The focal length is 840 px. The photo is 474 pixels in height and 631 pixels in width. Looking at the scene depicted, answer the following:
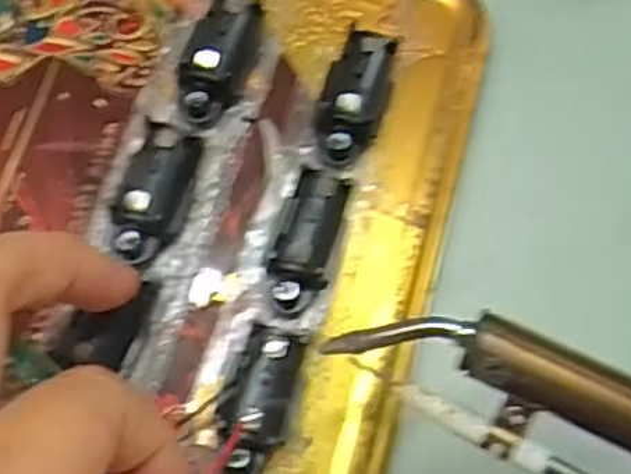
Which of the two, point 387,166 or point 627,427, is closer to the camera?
point 627,427

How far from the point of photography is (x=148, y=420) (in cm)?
16.3

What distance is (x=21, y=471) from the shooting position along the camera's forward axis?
0.434ft

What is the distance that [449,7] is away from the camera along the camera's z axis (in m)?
0.230

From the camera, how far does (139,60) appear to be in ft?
0.725

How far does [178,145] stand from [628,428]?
0.125 m

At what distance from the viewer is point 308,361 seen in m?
0.202

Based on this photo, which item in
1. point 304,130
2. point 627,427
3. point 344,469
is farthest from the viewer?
point 304,130

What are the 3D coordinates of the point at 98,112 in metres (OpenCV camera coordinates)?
(-0.056, -0.032, 0.215)

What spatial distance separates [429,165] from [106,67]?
0.088 meters

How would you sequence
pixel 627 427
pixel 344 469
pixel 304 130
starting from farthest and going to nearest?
pixel 304 130, pixel 344 469, pixel 627 427

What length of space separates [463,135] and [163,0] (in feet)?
0.288

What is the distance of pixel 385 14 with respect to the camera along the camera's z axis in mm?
229

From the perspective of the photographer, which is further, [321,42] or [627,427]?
[321,42]

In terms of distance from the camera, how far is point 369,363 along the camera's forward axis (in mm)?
201

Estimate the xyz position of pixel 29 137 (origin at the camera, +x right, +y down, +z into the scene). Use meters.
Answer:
(-0.072, -0.025, 0.213)

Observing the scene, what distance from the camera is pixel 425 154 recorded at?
219 millimetres

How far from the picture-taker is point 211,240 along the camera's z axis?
0.207 m

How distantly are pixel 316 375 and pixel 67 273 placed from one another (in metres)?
0.066

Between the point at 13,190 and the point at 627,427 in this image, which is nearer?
the point at 627,427

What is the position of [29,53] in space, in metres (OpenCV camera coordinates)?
(-0.074, -0.048, 0.219)

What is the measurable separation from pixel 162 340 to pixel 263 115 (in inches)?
2.50
